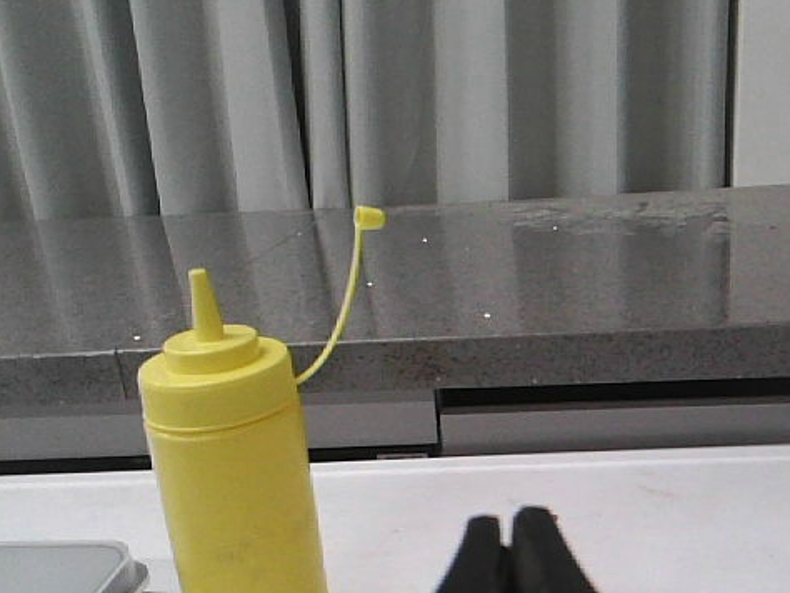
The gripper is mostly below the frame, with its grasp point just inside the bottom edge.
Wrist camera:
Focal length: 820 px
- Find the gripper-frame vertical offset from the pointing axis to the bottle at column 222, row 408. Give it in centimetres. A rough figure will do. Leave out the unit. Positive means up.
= -7
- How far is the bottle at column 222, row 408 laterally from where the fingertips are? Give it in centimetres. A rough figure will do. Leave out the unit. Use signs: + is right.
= -12
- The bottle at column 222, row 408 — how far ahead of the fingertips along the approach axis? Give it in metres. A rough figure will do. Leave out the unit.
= 0.20
